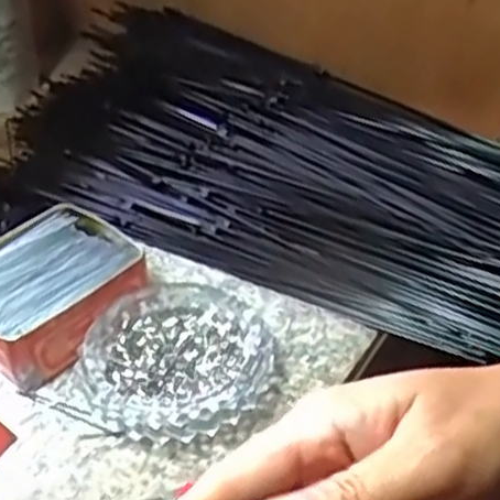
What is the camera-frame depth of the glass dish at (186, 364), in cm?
52.4
